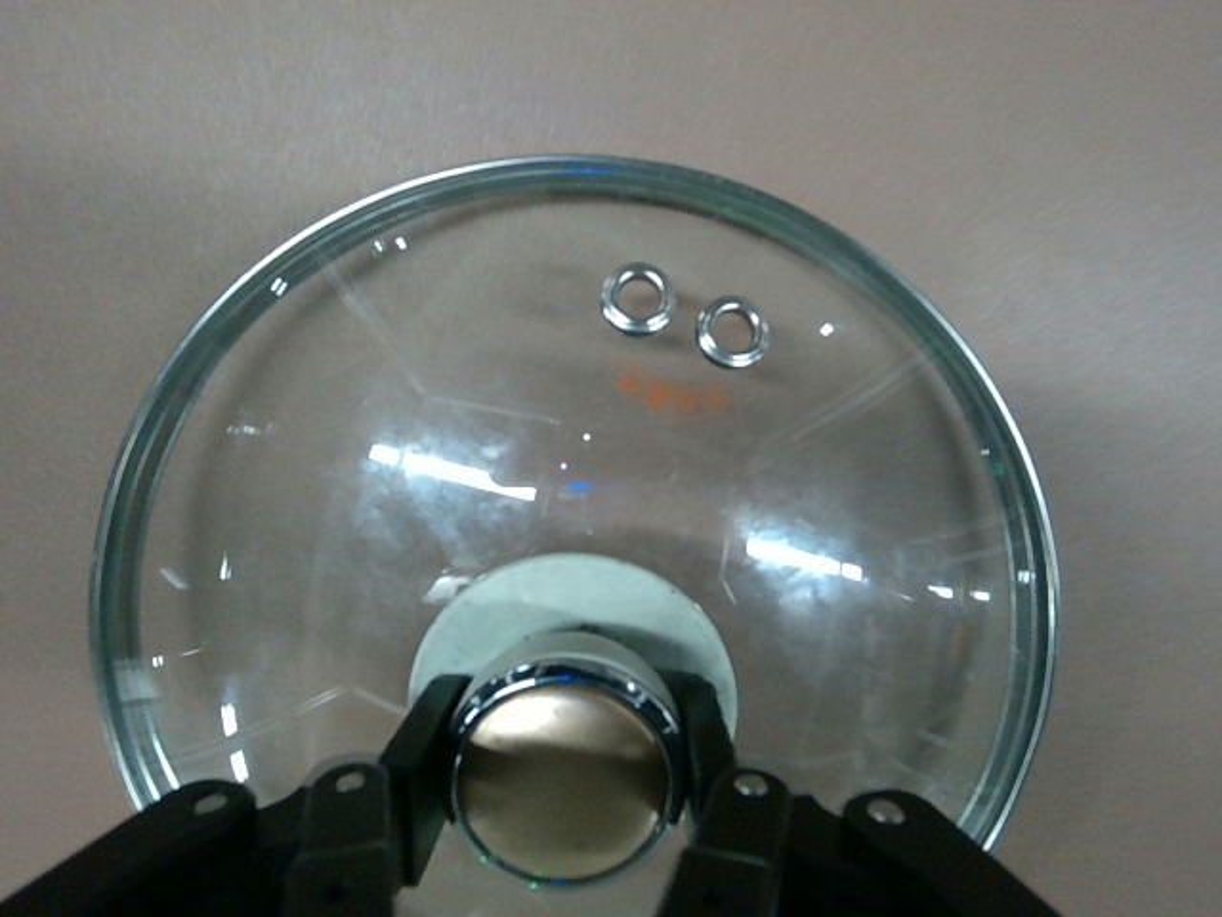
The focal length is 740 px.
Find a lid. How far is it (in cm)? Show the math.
Pixel: (510, 367)
Edge pixels: (117, 470), (1043, 512)
Apparent span = sqrt((1043 - 117)^2 + (512 - 470)^2) = 927 px
Actual span: about 23.3 cm
Depth = focal length * actual span / apparent span = 740 * 23.3 / 927 = 18.6 cm
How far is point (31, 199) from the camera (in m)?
0.187
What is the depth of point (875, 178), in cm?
18.0
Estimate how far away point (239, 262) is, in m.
0.189
